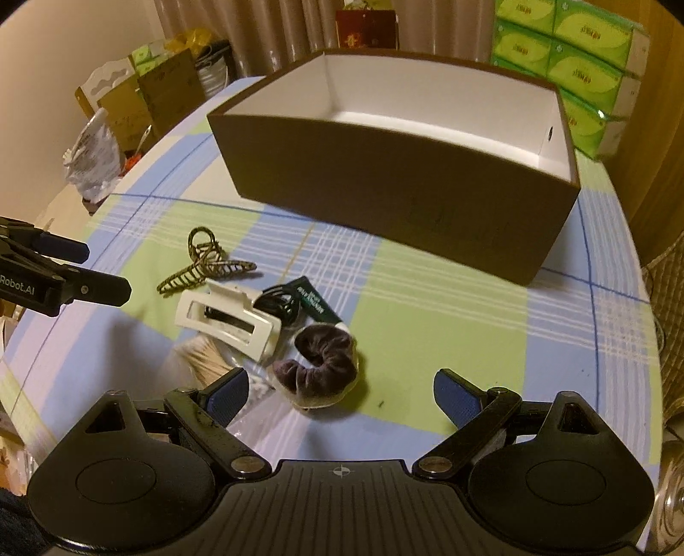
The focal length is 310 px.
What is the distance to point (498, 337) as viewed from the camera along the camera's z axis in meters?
0.237

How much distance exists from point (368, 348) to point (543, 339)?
15.0 cm

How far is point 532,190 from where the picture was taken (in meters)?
0.181

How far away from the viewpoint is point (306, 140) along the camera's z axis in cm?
24.6

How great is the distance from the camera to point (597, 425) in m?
0.061

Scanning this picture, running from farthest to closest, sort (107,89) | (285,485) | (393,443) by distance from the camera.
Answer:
1. (107,89)
2. (393,443)
3. (285,485)

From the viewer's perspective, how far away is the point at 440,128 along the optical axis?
0.407 meters

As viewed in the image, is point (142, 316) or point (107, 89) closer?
point (142, 316)

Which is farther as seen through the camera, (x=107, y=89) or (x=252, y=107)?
(x=107, y=89)

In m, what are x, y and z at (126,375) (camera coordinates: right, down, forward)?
(-0.206, 0.075, 0.251)

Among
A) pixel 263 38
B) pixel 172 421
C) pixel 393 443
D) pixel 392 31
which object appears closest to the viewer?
pixel 172 421

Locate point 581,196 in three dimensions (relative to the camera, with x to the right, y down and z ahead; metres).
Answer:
(0.312, -0.131, 0.314)

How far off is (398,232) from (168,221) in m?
0.293

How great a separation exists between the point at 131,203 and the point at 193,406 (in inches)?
18.61

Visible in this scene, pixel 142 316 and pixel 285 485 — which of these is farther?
pixel 142 316

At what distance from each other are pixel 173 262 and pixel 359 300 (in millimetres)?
214

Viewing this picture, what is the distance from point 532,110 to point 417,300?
0.309 meters

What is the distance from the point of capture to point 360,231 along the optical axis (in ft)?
1.040

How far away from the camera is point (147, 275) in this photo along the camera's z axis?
31.9 centimetres

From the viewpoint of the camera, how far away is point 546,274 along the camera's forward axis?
26.3 centimetres

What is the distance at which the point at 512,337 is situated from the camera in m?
0.236

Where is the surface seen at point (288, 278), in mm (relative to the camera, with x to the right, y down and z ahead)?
(-48, -17, 294)

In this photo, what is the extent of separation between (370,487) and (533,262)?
24.5 cm
